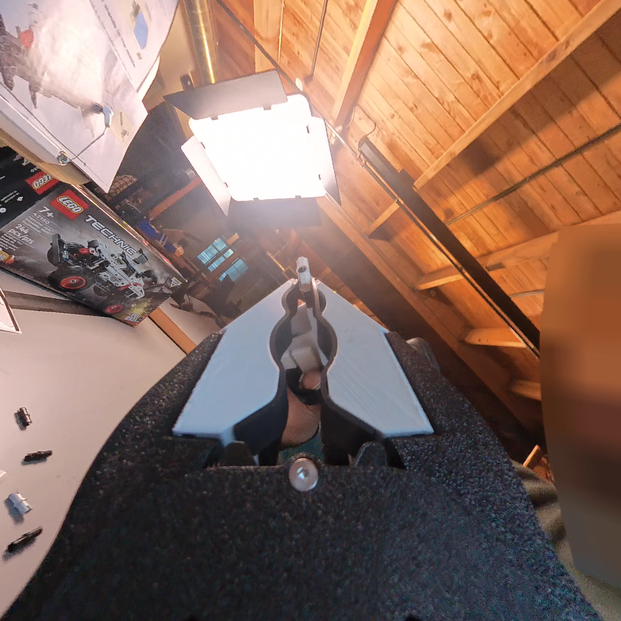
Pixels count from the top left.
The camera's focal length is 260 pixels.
Operator: Figure out whether the spot at 179,5 or the spot at 603,114 is nearer the camera.
Robot: the spot at 603,114
Operator: Say the depth of the spot at 378,220. Report lengths in centimetres.
Robot: approx. 380 centimetres
Operator: Tell me the distance between the spot at 231,74 and the spot at 378,19. Report lengths in centimetres.
Robot: approx. 277 centimetres
Operator: Need the closer of the spot at 231,74 and the spot at 331,76 to the camera.
Robot: the spot at 331,76
Operator: Which is more close to camera, the spot at 157,229 or the spot at 378,19?
Robot: the spot at 378,19
Operator: Distance of the spot at 603,114 relative to the spot at 378,220 (centimetres)?
Robot: approx. 228 centimetres
